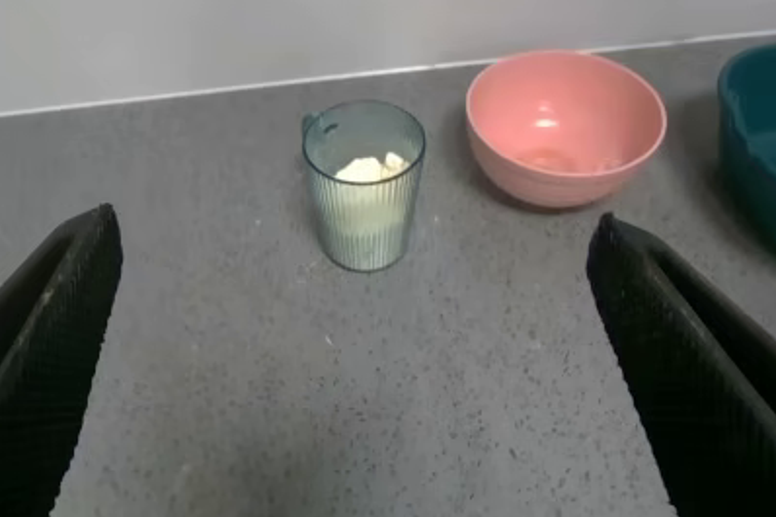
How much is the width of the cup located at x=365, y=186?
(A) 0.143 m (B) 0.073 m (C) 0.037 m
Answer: B
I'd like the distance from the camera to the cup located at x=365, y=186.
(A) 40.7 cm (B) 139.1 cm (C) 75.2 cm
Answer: A
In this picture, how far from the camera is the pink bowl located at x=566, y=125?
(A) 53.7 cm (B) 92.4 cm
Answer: A
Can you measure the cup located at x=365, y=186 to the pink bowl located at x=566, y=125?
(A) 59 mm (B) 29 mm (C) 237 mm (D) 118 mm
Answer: C
